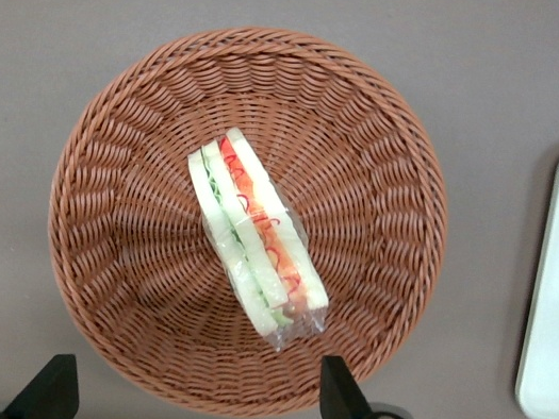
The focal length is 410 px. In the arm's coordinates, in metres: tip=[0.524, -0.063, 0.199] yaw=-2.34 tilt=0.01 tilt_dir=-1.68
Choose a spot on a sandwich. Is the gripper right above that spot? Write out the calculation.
Sandwich: at (257, 240)
Going straight down, the gripper lands at: (214, 257)
Error right in the picture: about 0.030 m
Error up in the picture: about 0.031 m
Picture right, in the arm's axes = (cos(yaw), sin(yaw)) = (cos(-2.34), sin(-2.34)) = (-0.696, -0.718)
Picture up, in the arm's axes = (-sin(yaw), cos(yaw)) = (0.718, -0.696)
Move = error right * picture right + error up * picture up = 0.030 * (-0.696, -0.718) + 0.031 * (0.718, -0.696) = (0.001, -0.043) m
Target = tip + move = (0.524, -0.063) + (0.001, -0.043) = (0.525, -0.106) m
Length of the move = sqrt(0.001^2 + (-0.043)^2) = 0.043 m
Lined up (within 0.02 m)? 0.043 >= 0.02, so no
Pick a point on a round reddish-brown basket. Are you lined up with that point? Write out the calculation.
Round reddish-brown basket: at (102, 288)
Going straight down, the gripper lands at: (214, 257)
Error right in the picture: about -0.090 m
Error up in the picture: about -0.019 m
Picture right, in the arm's axes = (cos(yaw), sin(yaw)) = (cos(-2.34), sin(-2.34)) = (-0.696, -0.718)
Picture up, in the arm's axes = (-sin(yaw), cos(yaw)) = (0.718, -0.696)
Move = error right * picture right + error up * picture up = -0.090 * (-0.696, -0.718) + (-0.019) * (0.718, -0.696) = (0.049, 0.078) m
Target = tip + move = (0.524, -0.063) + (0.049, 0.078) = (0.573, 0.015) m
Length of the move = sqrt(0.049^2 + 0.078^2) = 0.092 m
Lined up (within 0.02 m)? 0.092 >= 0.02, so no
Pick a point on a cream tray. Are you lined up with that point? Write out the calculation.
Cream tray: at (547, 320)
Going straight down, the gripper lands at: (214, 257)
Error right in the picture: about 0.304 m
Error up in the picture: about -0.069 m
Picture right, in the arm's axes = (cos(yaw), sin(yaw)) = (cos(-2.34), sin(-2.34)) = (-0.696, -0.718)
Picture up, in the arm's axes = (-sin(yaw), cos(yaw)) = (0.718, -0.696)
Move = error right * picture right + error up * picture up = 0.304 * (-0.696, -0.718) + (-0.069) * (0.718, -0.696) = (-0.261, -0.170) m
Target = tip + move = (0.524, -0.063) + (-0.261, -0.170) = (0.263, -0.233) m
Length of the move = sqrt((-0.261)^2 + (-0.170)^2) = 0.311 m
Lined up (within 0.02 m)? 0.311 >= 0.02, so no
